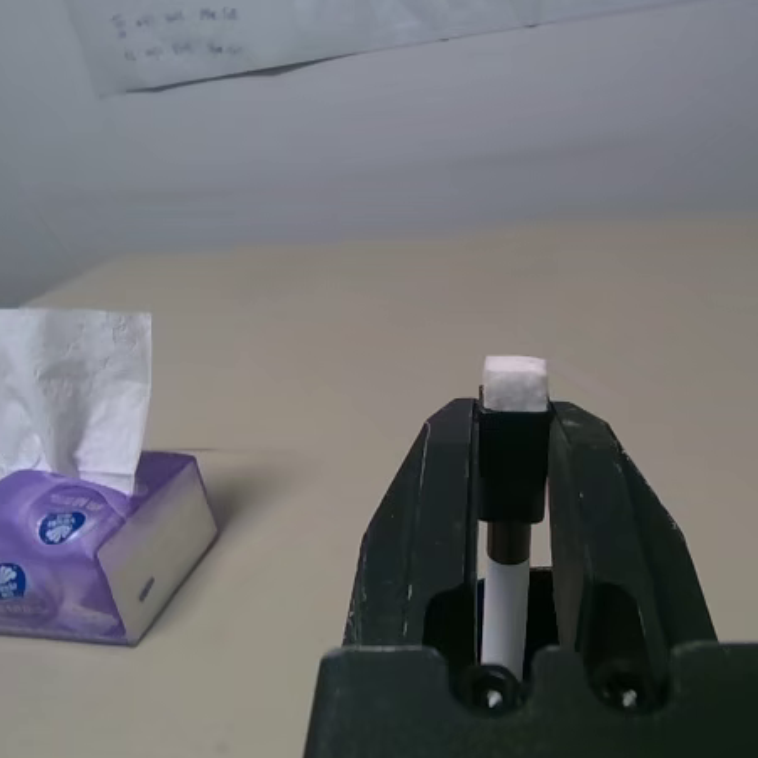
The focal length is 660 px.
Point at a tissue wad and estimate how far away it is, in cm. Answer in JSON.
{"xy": [51, 555], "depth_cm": 33.1}
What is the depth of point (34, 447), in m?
0.36
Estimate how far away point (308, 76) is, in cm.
134.1
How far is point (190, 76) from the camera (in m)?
1.39
